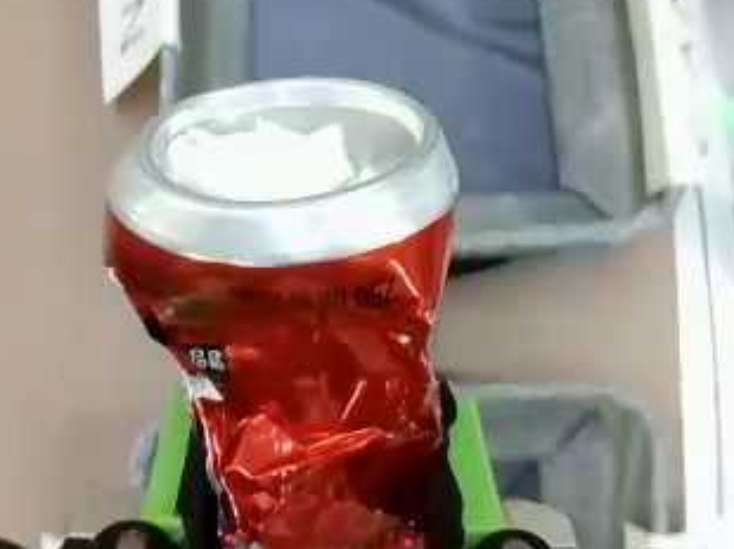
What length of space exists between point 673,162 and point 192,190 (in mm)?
282

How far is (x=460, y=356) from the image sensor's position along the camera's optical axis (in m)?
0.44

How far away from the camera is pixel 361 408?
0.428 ft

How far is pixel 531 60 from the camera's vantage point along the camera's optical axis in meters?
0.45

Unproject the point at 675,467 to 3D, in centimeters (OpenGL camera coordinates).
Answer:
(16.8, -10.4, -43.9)

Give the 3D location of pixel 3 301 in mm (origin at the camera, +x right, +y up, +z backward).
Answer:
(-193, -16, -430)

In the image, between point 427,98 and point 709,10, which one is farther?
point 709,10

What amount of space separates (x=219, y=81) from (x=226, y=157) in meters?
0.32

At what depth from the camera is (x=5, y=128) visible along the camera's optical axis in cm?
44.0

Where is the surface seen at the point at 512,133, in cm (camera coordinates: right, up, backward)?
(7.7, 7.3, -44.4)

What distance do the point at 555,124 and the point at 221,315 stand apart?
35.7cm

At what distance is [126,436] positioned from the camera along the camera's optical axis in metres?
0.43

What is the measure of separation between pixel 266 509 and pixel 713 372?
1.746 ft

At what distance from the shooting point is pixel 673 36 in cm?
35.9

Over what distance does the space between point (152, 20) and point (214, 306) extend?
27.9 centimetres

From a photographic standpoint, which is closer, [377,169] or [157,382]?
[377,169]

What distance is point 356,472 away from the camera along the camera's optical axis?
0.14 m

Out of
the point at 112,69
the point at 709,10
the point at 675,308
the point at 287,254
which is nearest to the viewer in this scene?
the point at 287,254

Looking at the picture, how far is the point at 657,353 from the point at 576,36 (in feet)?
0.57

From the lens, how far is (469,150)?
1.448 ft

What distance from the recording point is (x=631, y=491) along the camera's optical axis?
373 mm

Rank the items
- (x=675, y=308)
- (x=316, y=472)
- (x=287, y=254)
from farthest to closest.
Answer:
(x=675, y=308) > (x=316, y=472) > (x=287, y=254)

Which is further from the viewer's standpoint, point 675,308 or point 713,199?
point 713,199
